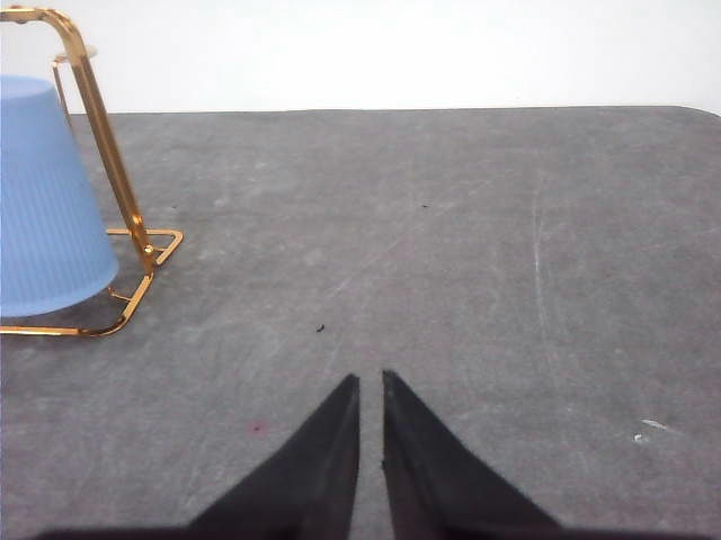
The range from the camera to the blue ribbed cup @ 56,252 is 26.8 cm.
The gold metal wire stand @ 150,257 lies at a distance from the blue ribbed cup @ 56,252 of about 9.2 cm.
